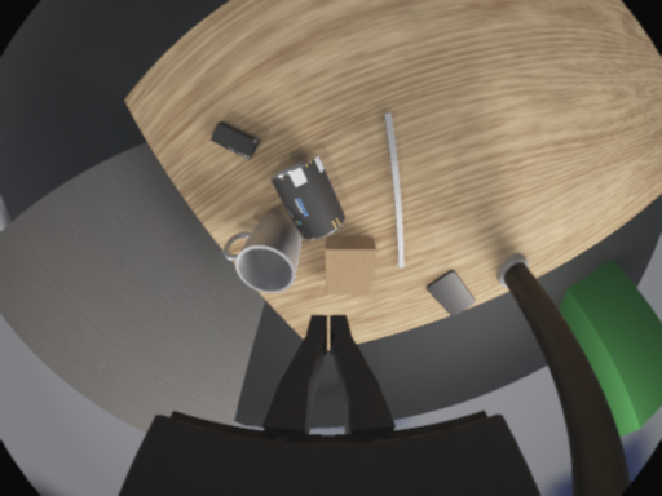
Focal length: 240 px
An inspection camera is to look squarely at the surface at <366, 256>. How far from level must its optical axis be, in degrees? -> 88 degrees
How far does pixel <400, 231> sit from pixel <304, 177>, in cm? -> 20.1 cm
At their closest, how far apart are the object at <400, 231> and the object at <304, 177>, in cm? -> 8.6 cm
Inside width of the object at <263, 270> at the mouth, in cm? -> 8.0 cm
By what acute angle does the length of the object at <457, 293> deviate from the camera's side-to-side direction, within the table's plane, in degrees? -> 45 degrees
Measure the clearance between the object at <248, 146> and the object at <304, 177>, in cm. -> 4.3 cm
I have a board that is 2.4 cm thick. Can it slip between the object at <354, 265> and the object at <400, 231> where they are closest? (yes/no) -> yes
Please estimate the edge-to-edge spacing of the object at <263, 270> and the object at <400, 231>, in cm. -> 16.2 cm
